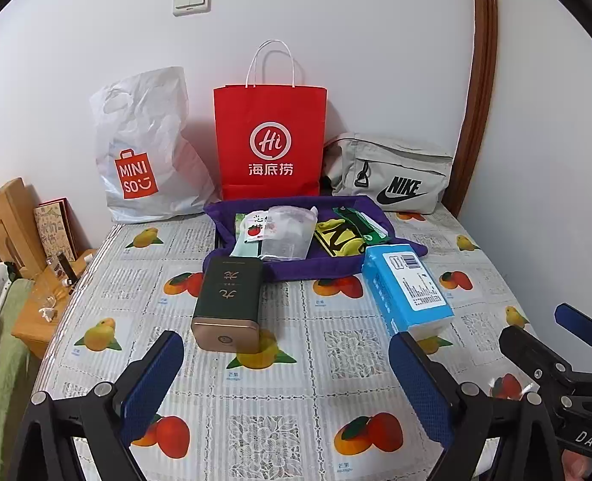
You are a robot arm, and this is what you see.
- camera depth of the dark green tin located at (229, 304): 29.9 cm
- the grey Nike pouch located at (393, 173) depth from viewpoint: 57.6 cm
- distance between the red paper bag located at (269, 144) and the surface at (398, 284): 37.3 cm
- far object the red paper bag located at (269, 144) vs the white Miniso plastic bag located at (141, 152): the red paper bag
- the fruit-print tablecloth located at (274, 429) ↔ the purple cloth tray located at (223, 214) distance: 40.5 cm
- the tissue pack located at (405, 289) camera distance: 34.4 cm
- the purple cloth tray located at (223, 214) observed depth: 51.7 cm
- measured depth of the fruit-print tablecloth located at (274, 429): 23.3 cm
